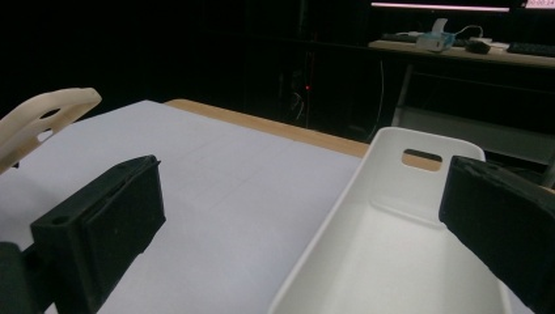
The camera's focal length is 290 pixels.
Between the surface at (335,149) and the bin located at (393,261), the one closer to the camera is the bin located at (393,261).
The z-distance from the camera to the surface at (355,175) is 8.9 inches.
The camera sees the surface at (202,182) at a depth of 15.1 inches.
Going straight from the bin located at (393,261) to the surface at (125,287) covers 9.6 inches.
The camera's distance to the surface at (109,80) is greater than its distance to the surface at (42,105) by 41.6 inches.
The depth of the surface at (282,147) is 18.9 inches.
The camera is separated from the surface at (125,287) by 9.5 inches.
